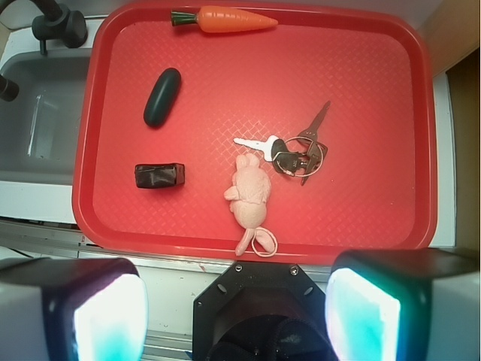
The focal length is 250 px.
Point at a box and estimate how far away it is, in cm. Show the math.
Position in the image: (159, 177)
Opposite edges: (159, 164), (160, 188)
Apparent size = sqrt((160 - 159)^2 + (188 - 164)^2) = 24 px
True size: about 2.6 cm
Distance from the camera = focal length * true size / apparent size = 250 * 2.6 / 24 = 27.1 cm
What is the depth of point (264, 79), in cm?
30.5
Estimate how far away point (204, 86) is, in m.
0.306
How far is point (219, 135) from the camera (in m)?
0.300
